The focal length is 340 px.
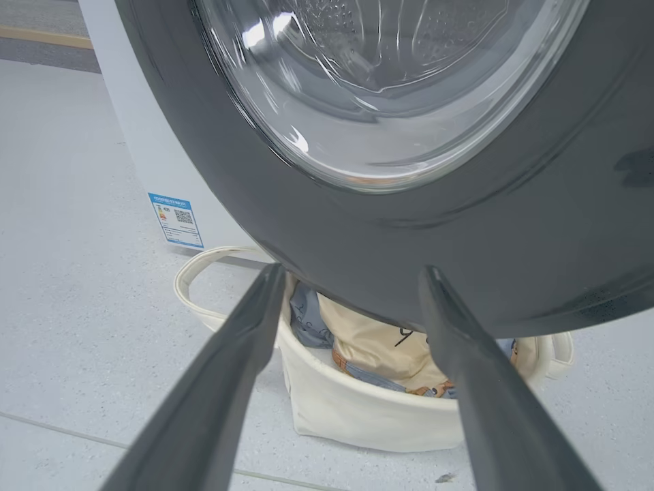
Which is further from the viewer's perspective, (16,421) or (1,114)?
(1,114)

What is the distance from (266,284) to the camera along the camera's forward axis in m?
0.098

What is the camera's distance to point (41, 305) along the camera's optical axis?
0.561m

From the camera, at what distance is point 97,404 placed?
466 mm

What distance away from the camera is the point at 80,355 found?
0.509 metres

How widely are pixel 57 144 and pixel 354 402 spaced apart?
38.33 inches

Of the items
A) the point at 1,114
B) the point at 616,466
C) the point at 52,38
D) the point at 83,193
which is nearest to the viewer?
the point at 616,466

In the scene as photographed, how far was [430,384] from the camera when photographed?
325mm

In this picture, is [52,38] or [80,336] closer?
[80,336]

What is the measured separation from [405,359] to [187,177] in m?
0.379

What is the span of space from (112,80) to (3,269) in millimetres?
429

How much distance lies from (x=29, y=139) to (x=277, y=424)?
95.0 cm

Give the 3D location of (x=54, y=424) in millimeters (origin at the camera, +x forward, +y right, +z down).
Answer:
(445, -342, 225)

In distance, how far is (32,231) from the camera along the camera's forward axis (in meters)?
0.668

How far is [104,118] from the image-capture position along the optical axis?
97.4cm

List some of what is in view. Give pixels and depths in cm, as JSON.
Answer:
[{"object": "blue label", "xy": [178, 220], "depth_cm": 56.7}, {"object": "clothes", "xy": [371, 340], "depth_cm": 34.7}, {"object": "white washing machine", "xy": [134, 137], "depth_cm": 45.9}]

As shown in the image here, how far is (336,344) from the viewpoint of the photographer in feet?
1.191

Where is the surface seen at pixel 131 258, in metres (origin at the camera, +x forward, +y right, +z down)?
(0.637, -0.350, 0.023)
